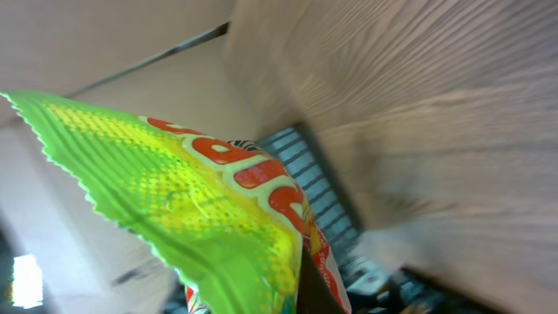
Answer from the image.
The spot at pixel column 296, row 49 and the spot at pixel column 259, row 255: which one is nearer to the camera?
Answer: spot at pixel column 259, row 255
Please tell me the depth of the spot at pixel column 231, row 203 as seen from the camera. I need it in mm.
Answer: 78
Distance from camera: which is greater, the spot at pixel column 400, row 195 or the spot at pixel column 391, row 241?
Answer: spot at pixel column 391, row 241
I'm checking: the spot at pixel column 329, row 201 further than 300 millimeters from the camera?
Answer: yes
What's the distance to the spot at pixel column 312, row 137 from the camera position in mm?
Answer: 698
